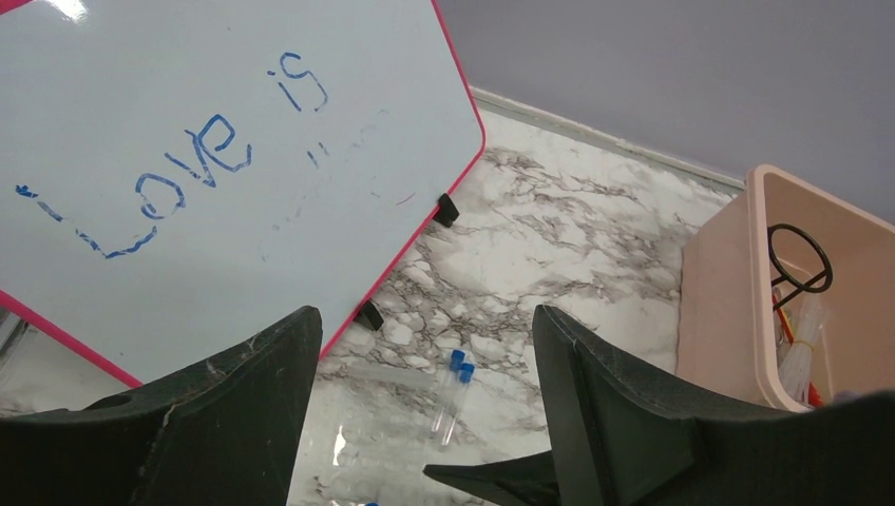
Question: Find the depth of the whiteboard seen at (241, 141).
(A) 322 millimeters
(B) 80 millimeters
(C) 160 millimeters
Answer: (A)

Question: What left-right shift would put the TCP in line with the blue cap seen at (468, 368)?
(A) 24 millimeters to the left
(B) 24 millimeters to the right
Answer: (B)

Question: How far is the pink rectangular plastic tub seen at (725, 331) laterally from where the fingertips are?
(A) 282 millimeters to the right
(B) 282 millimeters to the left
Answer: (A)

